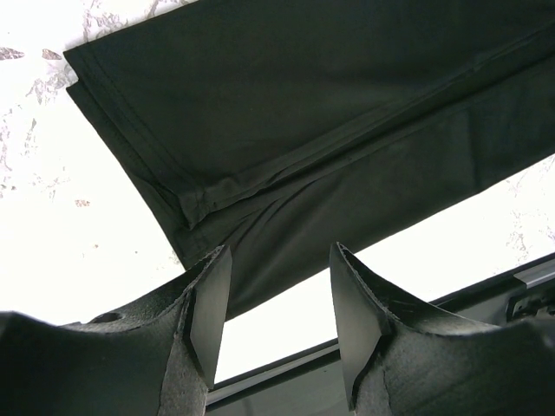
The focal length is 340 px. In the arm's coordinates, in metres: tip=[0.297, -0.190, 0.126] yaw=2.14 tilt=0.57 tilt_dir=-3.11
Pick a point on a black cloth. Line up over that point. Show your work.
Black cloth: at (278, 129)
Where the gripper would land: (233, 179)
Offset right in the image: about 0.035 m
Offset up in the image: about 0.033 m
Image right, in the arm's axes = (cos(yaw), sin(yaw)) = (cos(2.14), sin(2.14)) = (-0.539, 0.842)
Image up, in the arm's axes = (-sin(yaw), cos(yaw)) = (-0.842, -0.539)
Move = offset right * image right + offset up * image up = 0.035 * (-0.539, 0.842) + 0.033 * (-0.842, -0.539) = (-0.047, 0.012) m
New position = tip + move = (0.297, -0.190) + (-0.047, 0.012) = (0.250, -0.178) m
Distance to move = sqrt((-0.047)^2 + 0.012^2) = 0.049 m
Lined up already (within 0.02 m)? 0.049 >= 0.02, so no
